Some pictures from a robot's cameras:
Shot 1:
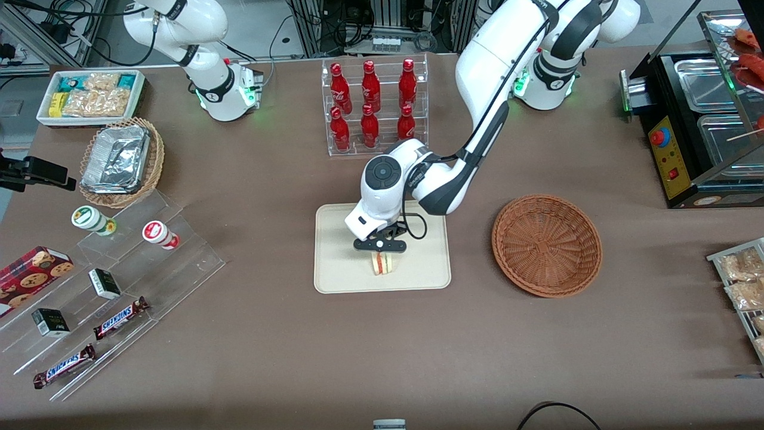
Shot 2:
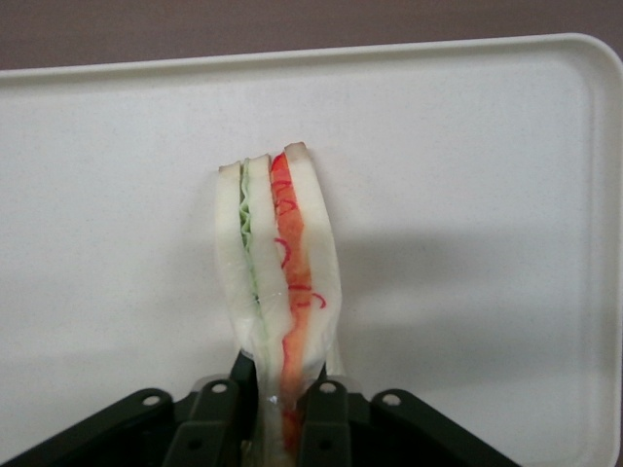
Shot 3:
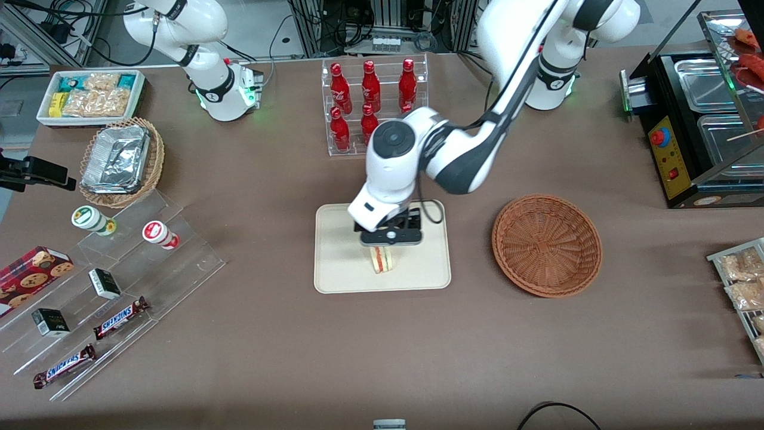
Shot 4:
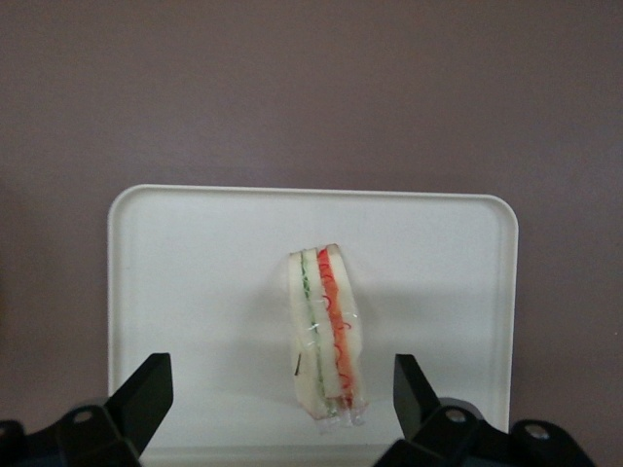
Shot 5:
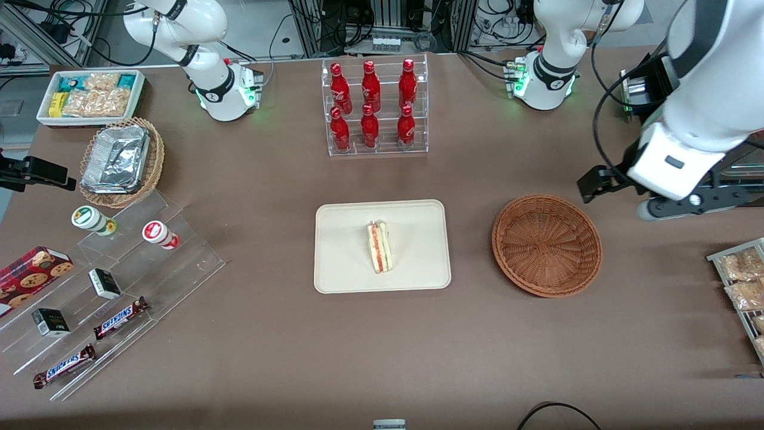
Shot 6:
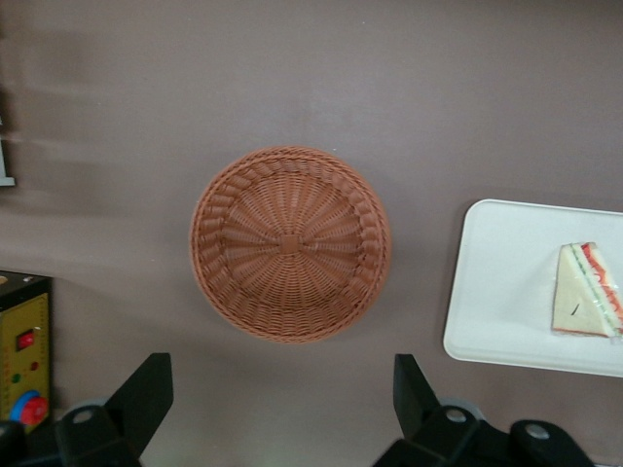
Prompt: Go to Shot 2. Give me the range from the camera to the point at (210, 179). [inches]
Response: 7.9

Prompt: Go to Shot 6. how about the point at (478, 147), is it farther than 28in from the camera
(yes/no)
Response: No

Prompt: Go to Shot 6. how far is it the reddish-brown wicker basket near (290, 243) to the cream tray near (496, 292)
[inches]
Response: 13.4

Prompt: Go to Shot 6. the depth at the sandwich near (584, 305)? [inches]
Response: 23.6

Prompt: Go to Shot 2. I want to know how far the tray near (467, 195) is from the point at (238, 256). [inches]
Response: 5.2

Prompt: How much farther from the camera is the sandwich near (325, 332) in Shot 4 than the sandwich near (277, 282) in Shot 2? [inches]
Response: 6.4

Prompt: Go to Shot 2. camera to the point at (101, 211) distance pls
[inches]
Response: 7.9

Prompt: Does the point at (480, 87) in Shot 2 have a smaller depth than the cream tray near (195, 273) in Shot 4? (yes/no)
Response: Yes

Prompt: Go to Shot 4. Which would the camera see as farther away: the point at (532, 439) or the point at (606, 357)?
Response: point at (606, 357)

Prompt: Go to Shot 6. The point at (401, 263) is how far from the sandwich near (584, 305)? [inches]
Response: 11.8

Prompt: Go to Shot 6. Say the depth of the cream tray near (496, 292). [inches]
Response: 23.8

